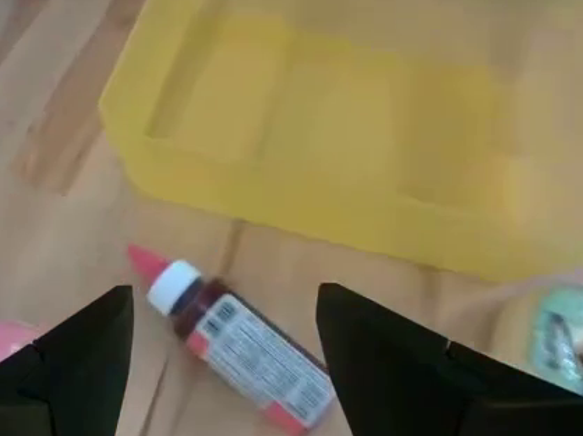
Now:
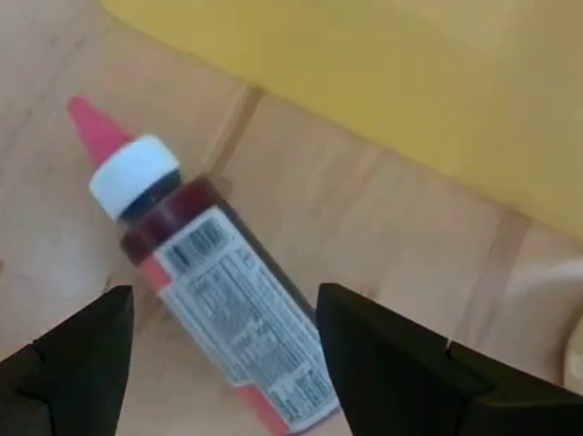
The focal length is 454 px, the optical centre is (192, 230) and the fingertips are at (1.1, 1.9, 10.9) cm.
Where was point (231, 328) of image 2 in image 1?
[252, 364]
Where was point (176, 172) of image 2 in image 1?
[199, 278]
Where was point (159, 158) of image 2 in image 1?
[187, 272]
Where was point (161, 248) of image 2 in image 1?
[199, 324]
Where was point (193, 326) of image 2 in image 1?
[228, 370]
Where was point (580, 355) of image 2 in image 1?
[497, 348]
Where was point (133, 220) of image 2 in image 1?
[178, 313]
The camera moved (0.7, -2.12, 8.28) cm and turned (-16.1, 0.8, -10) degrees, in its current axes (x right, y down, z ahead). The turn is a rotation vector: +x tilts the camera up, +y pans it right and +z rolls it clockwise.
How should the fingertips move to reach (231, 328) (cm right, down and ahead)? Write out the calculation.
In image 1: (252, 364)
Lens distortion: small
Corrected for the turn = (252, 364) rotated by (16.1, -0.8, 10) degrees = (231, 241)
Disparity in y = 241 - 328 = -87 px
Pixels from centre = 241 - 230 = 11 px
Depth = (focal length * move down - pixels from centre * move ahead) / disparity = (454 * (-2.12) - 11 * 8.28) / (-87) = (-962.48 - 91.08) / (-87) = -1053.56 / (-87) = 12.1 cm
Right of the camera = (x - centre x) * depth / focal length = (231 - 192) * 12.1 / 454 = 1.0 cm
Down from the camera = (y - centre y) * depth / focal length = (328 - 230) * 12.1 / 454 = 2.6 cm
Offset = (right, down, depth) - fingertips = (1.0, 2.6, 12.1) - (1.1, 1.9, 10.9) = (-0.1, 0.7, 1.2) cm
Would closing now pinch that exact spot? maybe
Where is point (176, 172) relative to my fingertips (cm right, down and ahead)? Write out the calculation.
In image 1: (199, 278)
Lens distortion: small
Corrected for the turn = (199, 278) rotated by (16.1, -0.8, 10) degrees = (195, 150)
Disparity in y = 150 - 172 = -22 px
Pixels from centre = 150 - 230 = -80 px
Depth = (focal length * move down - pixels from centre * move ahead) / disparity = (454 * (-2.12) - (-80) * 8.28) / (-22) = (-962.48 - (-662.4)) / (-22) = -300.08 / (-22) = 13.6 cm
Right of the camera = (x - centre x) * depth / focal length = (176 - 192) * 13.6 / 454 = -0.5 cm
Down from the camera = (y - centre y) * depth / focal length = (172 - 230) * 13.6 / 454 = -1.7 cm
Offset = (right, down, depth) - fingertips = (-0.5, -1.7, 13.6) - (1.1, 1.9, 10.9) = (-1.6, -3.6, 2.7) cm
Would closing now pinch that exact spot? no
